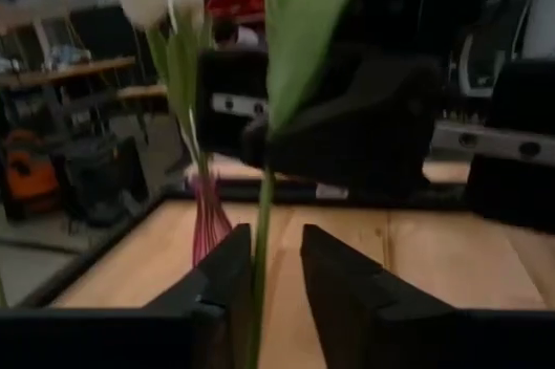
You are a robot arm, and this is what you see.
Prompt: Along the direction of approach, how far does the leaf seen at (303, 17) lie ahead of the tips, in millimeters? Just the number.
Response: 20

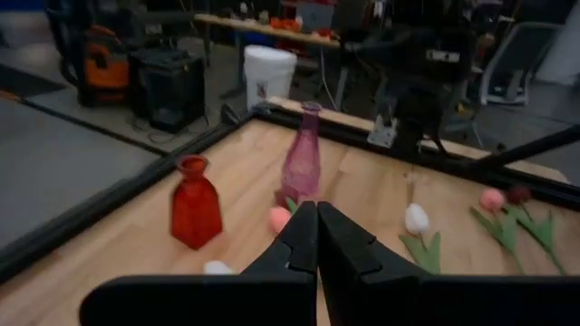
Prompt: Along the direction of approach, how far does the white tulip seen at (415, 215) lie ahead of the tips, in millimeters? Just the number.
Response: 297

